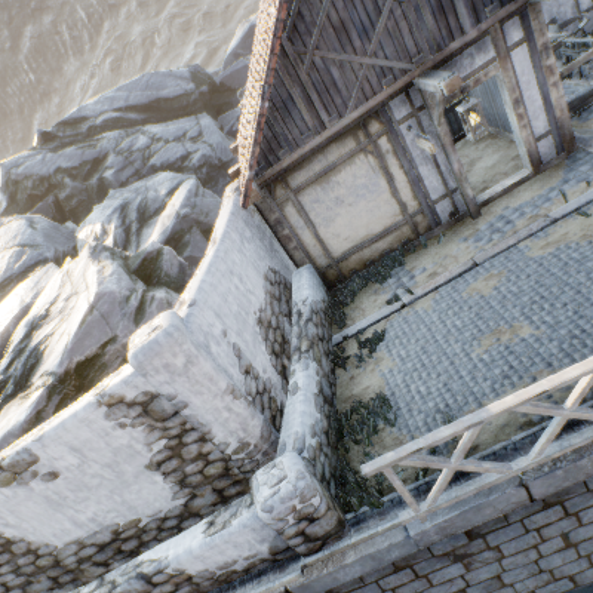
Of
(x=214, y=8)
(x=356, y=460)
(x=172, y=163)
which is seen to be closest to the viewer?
(x=356, y=460)

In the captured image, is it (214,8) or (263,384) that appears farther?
(214,8)

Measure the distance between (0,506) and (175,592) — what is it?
273 cm

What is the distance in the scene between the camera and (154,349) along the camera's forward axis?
5370 millimetres

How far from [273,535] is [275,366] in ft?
8.76

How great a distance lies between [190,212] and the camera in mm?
17171

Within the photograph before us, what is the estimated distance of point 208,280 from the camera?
690cm

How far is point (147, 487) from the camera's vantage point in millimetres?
6320

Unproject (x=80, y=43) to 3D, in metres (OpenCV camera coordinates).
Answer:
(-35.66, -40.99, 82.10)

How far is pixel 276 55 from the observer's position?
7821mm

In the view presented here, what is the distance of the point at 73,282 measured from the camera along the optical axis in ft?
38.6

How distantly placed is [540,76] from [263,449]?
830 centimetres

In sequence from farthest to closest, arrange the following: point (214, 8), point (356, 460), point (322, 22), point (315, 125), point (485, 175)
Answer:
point (214, 8), point (485, 175), point (315, 125), point (322, 22), point (356, 460)

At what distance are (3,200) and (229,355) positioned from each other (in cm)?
2458

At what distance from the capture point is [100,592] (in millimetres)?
5966

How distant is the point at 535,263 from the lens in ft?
26.2

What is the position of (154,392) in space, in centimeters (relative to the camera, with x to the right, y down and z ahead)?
(-173, 118, 561)

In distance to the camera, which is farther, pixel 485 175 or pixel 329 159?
pixel 485 175

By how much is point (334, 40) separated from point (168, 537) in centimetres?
843

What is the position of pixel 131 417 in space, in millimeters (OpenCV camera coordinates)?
(-2077, 1527, 5736)

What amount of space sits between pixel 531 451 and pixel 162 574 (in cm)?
479

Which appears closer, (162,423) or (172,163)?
(162,423)

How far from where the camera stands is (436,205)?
1015 centimetres
